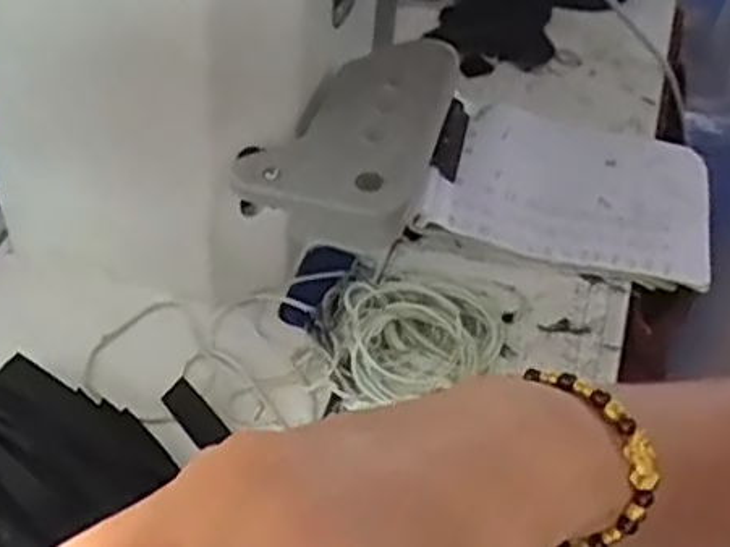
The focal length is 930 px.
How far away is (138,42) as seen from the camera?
344 mm

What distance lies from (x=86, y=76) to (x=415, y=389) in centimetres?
18.8

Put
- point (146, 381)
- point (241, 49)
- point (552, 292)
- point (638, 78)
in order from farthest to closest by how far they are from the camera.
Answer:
1. point (638, 78)
2. point (552, 292)
3. point (146, 381)
4. point (241, 49)

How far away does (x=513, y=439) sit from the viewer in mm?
219

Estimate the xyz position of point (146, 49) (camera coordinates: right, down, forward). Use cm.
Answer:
(-8.1, -8.3, 34.4)

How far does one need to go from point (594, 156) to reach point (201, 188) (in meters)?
0.224

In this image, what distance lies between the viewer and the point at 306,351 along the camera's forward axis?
0.417 metres

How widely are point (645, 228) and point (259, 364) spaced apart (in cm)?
20.1

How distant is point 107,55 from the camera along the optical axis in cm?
35.2

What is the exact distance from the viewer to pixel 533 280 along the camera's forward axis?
449mm

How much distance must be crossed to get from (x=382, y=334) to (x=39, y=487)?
0.161m

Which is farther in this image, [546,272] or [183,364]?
[546,272]

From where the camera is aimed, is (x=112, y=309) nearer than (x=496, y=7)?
Yes

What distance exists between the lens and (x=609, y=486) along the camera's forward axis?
0.234 metres

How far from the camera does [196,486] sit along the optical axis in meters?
0.178

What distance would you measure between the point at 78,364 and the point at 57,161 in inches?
3.50

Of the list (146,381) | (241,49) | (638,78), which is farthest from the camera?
(638,78)

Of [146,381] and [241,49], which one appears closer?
[241,49]

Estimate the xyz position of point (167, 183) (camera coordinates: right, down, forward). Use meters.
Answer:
(-0.082, -0.037, 0.386)

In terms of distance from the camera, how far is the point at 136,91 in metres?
0.359

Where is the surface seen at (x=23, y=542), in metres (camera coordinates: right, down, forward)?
(-0.124, 0.098, 0.335)

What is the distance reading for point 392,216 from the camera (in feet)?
1.173

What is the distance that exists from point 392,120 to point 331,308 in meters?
0.099
